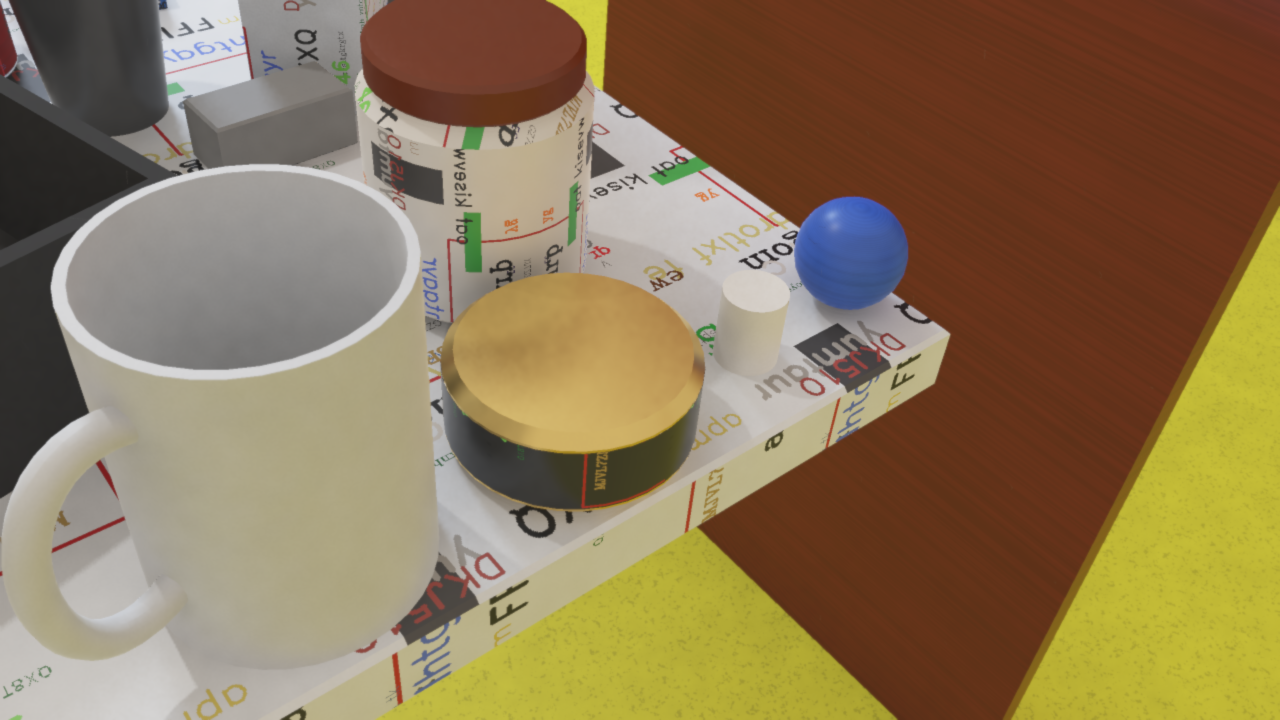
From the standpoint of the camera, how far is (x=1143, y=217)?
64.7cm

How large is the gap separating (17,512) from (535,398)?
0.149 meters

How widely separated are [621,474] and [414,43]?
0.157 metres

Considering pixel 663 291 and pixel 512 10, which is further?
pixel 663 291

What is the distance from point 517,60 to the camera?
380 mm

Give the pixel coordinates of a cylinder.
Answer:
[750, 322]

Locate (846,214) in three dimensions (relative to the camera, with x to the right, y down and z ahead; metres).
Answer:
(0.076, -0.053, 0.430)

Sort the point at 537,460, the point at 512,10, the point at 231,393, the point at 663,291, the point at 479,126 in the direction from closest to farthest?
the point at 231,393 < the point at 537,460 < the point at 479,126 < the point at 512,10 < the point at 663,291

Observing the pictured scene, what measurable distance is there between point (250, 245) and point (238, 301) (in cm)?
1.9

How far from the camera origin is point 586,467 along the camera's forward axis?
0.351m

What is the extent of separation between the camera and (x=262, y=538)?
28.4 centimetres

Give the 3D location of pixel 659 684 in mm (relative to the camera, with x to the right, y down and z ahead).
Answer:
(17, 285, 1031)

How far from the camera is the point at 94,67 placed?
1.586ft

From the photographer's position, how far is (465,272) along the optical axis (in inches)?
16.09

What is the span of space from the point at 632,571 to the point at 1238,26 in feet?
2.382

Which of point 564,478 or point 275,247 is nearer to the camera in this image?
point 275,247

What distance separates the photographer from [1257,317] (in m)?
1.493

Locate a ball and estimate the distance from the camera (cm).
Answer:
[851, 253], 42.6 cm

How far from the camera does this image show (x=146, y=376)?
0.817ft
